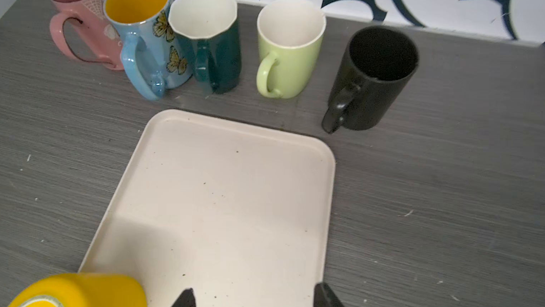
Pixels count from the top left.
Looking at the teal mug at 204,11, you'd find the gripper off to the right in this shot.
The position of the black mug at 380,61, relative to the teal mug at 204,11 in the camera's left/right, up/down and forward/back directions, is 0.233 m right, 0.062 m down and 0.000 m forward.
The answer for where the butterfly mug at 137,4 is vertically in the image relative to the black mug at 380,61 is up.
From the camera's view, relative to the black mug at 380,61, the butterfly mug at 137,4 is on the left.
